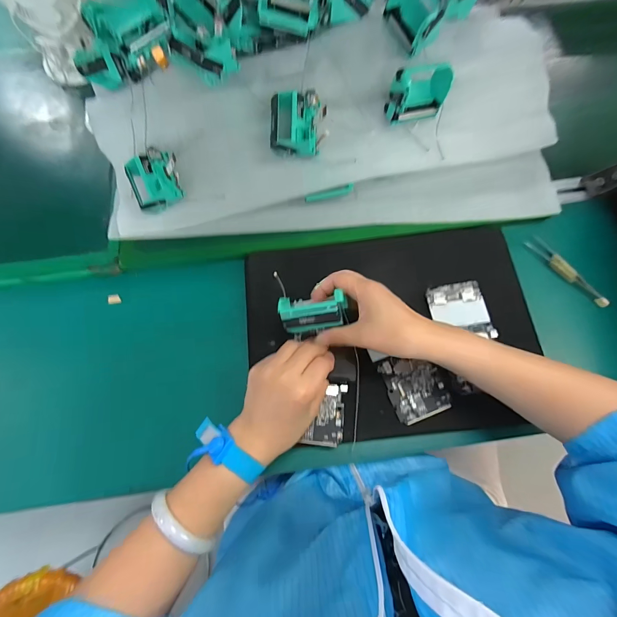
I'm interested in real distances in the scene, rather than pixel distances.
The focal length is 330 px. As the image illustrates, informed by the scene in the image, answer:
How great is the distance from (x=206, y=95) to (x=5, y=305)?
0.632 meters

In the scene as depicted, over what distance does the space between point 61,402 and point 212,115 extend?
2.769 feet

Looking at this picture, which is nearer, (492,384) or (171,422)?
(492,384)

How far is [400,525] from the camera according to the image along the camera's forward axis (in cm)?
23.3

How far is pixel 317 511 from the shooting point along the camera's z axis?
33.4 cm

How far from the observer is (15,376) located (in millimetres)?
729

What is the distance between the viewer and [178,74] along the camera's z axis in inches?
15.63

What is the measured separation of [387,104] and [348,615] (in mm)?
493

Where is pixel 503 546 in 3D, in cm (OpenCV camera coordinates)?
(14.8, 18.1, 24.6)

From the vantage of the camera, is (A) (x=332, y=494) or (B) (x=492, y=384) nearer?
(B) (x=492, y=384)

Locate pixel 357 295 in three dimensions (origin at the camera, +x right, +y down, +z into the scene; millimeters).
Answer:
(50, -13, 331)

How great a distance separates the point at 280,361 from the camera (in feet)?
1.025

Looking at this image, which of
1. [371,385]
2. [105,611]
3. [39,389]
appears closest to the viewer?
[105,611]

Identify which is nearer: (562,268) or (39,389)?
(562,268)

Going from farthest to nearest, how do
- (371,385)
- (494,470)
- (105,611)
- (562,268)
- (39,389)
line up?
1. (39,389)
2. (494,470)
3. (562,268)
4. (371,385)
5. (105,611)

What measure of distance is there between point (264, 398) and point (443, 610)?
0.634ft

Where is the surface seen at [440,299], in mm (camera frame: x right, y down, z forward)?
(164, -12, 404)

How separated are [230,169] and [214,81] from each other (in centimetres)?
9.8

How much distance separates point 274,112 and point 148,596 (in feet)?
1.586

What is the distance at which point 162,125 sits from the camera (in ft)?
1.368

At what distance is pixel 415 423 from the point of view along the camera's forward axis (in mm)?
360

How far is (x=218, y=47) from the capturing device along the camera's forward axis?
37.4 cm

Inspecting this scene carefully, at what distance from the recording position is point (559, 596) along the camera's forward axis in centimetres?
19.8
